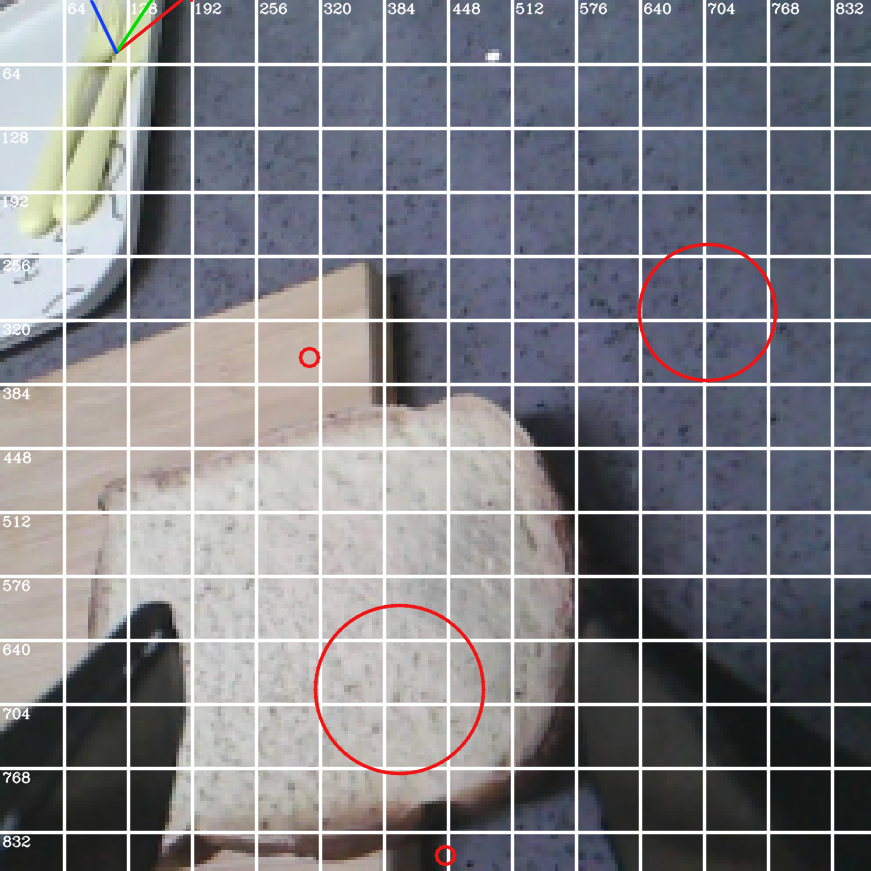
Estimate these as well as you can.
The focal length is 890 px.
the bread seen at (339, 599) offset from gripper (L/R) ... left: 0.4 inches
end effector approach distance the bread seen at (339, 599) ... 3.5 inches
